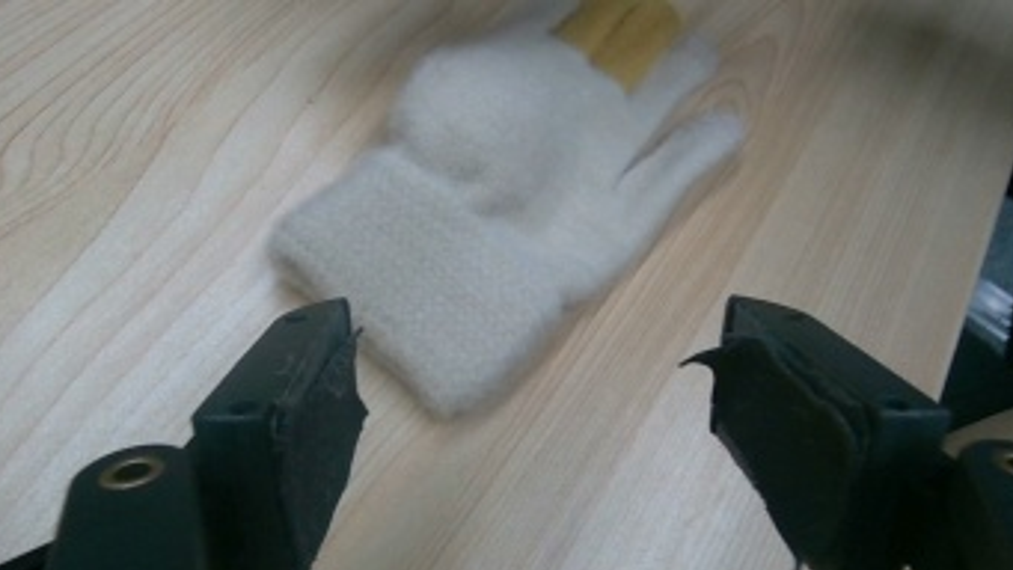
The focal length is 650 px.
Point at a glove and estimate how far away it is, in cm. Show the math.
Position in the image: (485, 218)
Opposite edges: (412, 81), (619, 272)
Size in the image = √((619 − 412)² + (272 − 81)²) = 282 px
Actual size ≈ 8.9 cm
Distance = focal length × actual size ÷ size in the image = 650 × 8.9 ÷ 282 = 20.5 cm
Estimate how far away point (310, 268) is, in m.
0.18
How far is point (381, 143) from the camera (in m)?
0.20
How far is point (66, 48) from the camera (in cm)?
20.9
